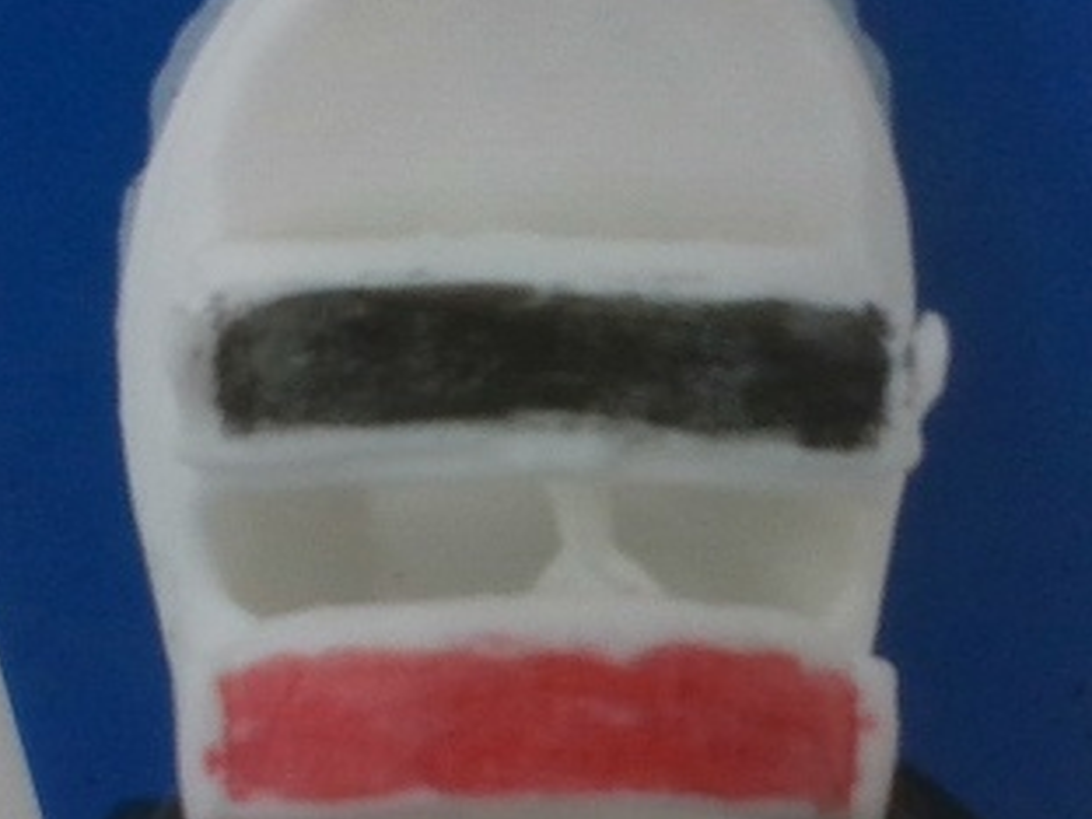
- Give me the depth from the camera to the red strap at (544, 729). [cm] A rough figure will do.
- 9 centimeters.
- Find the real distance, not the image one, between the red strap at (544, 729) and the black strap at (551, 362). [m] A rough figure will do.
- 0.02 meters.
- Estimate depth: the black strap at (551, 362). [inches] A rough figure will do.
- 4 inches.
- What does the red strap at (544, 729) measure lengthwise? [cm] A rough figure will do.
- 4 centimeters.
